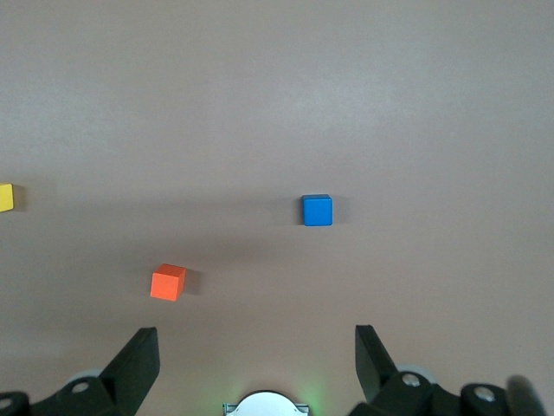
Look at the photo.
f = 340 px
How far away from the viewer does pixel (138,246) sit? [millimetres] Approximately 665 millimetres.
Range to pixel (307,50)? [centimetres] Approximately 58.6 centimetres.
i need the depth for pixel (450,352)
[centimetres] Approximately 69.4 centimetres.
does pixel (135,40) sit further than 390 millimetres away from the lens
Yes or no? Yes.
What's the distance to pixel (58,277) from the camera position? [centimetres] Approximately 68.2 centimetres.
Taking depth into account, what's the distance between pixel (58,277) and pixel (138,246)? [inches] Approximately 7.4 inches.
